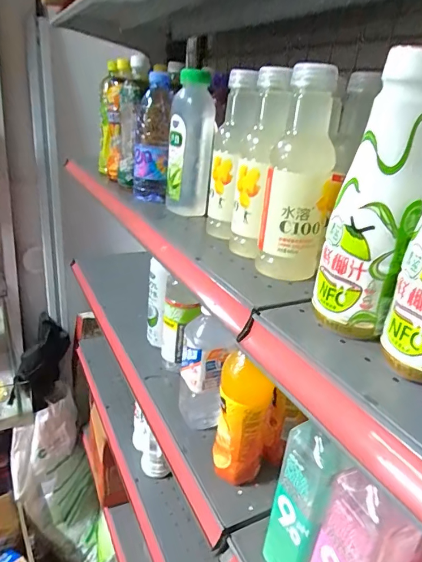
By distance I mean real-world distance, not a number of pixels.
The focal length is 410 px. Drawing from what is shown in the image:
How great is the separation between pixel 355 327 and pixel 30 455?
1.278m

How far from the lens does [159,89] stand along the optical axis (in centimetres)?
66.2

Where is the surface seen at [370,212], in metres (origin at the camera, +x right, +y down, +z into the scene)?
(0.110, -0.047, 0.285)

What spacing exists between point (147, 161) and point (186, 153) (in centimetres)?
10.6

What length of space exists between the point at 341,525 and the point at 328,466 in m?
0.043

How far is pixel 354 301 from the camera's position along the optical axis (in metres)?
0.308

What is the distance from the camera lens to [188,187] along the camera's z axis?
0.630 m

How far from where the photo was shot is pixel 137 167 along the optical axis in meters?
0.688

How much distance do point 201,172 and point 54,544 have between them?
1.300 m

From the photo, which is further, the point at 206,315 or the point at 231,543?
the point at 206,315

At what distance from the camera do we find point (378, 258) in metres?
0.291

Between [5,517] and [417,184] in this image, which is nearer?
[417,184]

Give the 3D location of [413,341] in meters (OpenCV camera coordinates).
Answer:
(0.131, 0.039, 0.267)

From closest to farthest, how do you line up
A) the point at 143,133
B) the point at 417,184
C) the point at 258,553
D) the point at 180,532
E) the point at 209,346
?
the point at 417,184
the point at 258,553
the point at 209,346
the point at 143,133
the point at 180,532

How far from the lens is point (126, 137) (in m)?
0.758

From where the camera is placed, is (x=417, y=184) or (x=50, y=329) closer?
(x=417, y=184)

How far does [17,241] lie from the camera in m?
1.381

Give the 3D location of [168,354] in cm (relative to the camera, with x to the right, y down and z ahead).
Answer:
(-7.4, 12.9, 72.4)

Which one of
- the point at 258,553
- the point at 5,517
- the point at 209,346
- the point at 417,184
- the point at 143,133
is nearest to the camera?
the point at 417,184

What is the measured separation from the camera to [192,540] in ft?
2.509

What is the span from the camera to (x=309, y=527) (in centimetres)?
36.7

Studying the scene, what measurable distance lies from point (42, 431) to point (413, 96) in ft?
4.416

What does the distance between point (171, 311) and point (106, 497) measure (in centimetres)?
75.2
